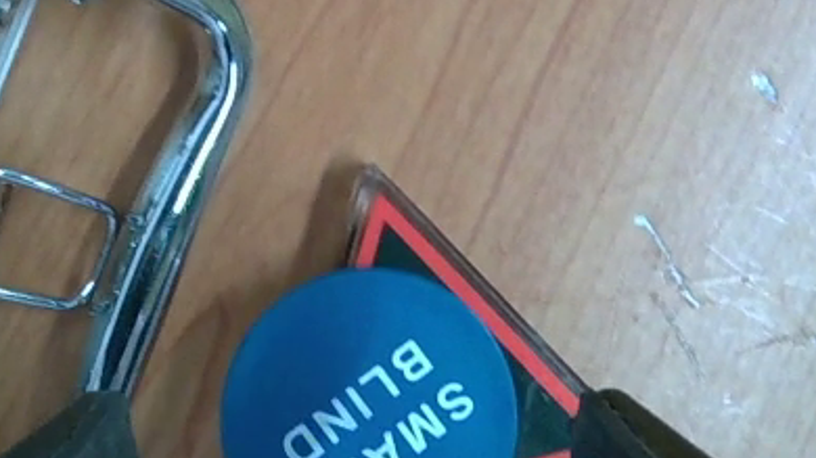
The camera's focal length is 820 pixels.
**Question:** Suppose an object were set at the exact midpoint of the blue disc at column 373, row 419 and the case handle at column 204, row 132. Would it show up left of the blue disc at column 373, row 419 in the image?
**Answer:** Yes.

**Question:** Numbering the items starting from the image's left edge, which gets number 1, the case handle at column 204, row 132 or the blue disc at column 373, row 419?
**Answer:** The case handle.

